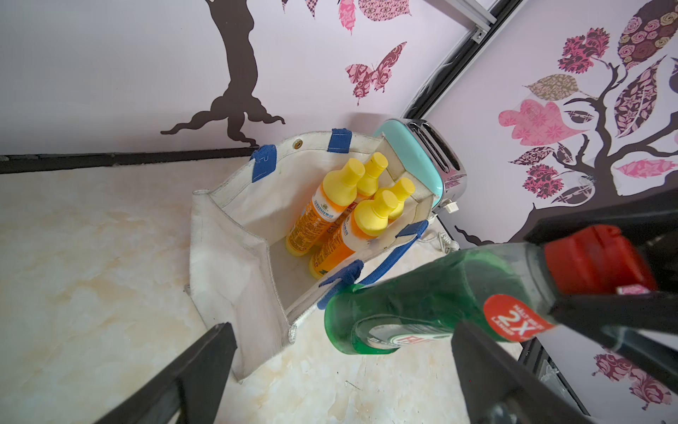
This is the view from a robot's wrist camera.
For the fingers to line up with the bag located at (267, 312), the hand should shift 6.7 cm to the left.
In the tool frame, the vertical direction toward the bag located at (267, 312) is down.
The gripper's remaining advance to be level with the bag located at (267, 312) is 8.7 cm.
